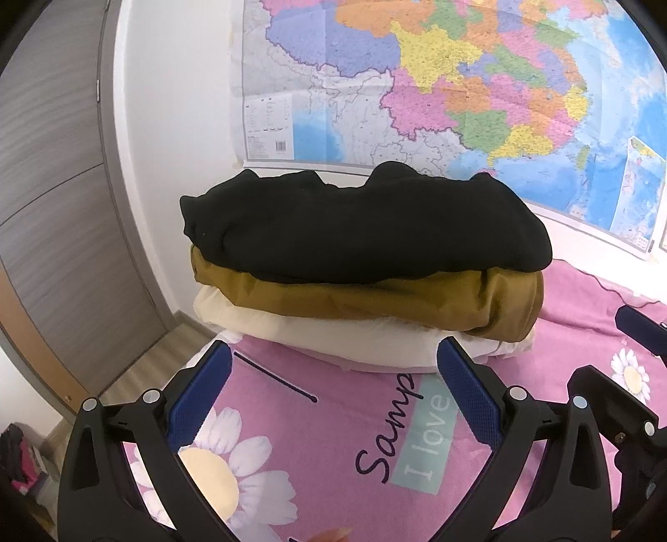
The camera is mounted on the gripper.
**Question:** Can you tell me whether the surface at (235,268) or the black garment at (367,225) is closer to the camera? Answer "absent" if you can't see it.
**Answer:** the black garment at (367,225)

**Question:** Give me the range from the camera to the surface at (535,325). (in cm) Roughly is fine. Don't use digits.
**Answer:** thirty centimetres

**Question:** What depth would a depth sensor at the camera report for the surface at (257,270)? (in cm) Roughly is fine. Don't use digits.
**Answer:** twenty-four centimetres

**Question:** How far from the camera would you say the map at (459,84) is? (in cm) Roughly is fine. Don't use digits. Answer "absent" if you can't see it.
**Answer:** twenty-seven centimetres

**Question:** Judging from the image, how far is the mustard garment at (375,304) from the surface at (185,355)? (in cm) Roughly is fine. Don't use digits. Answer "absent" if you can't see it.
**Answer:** one hundred twenty-four centimetres

